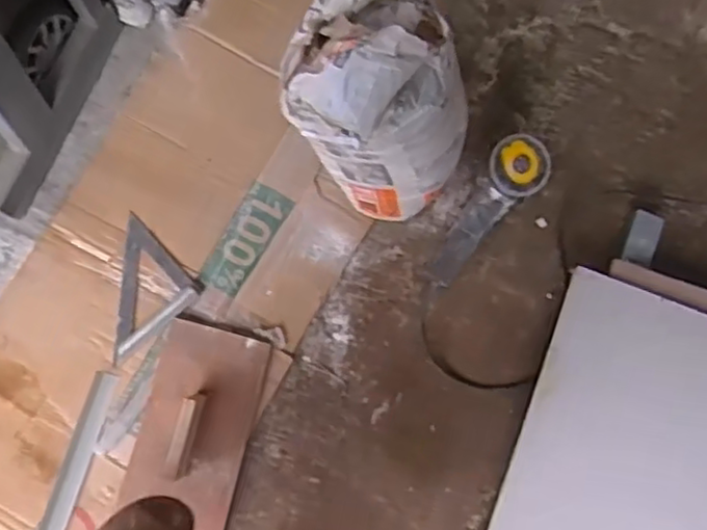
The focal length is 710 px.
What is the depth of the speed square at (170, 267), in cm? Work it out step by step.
Opposite edges: (132, 212), (116, 367)
Physical span ≈ 26.6 cm
Span in pixels = √((132 - 116)² + (367 - 212)²) = 156 px
Distance = focal length × physical span / span in pixels = 710 × 26.6 / 156 = 121.1 cm
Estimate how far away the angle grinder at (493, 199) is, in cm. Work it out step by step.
Opposite edges: (545, 146), (429, 267)
Physical span ≈ 28.6 cm
Span in pixels = √((545 - 429)² + (267 - 146)²) = 168 px
Distance = focal length × physical span / span in pixels = 710 × 28.6 / 168 = 120.9 cm
